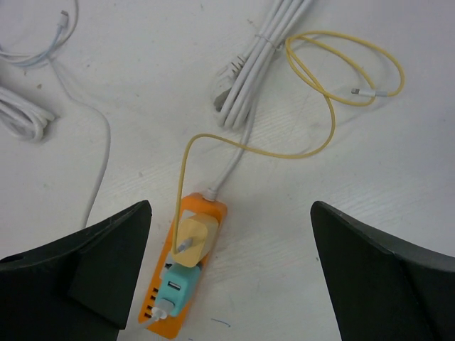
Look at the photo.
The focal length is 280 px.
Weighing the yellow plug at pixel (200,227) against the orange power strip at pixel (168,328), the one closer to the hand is the yellow plug.
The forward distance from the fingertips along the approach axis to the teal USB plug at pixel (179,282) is 0.5 cm.
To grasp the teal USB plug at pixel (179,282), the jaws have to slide left.
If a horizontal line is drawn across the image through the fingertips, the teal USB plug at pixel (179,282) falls below it.
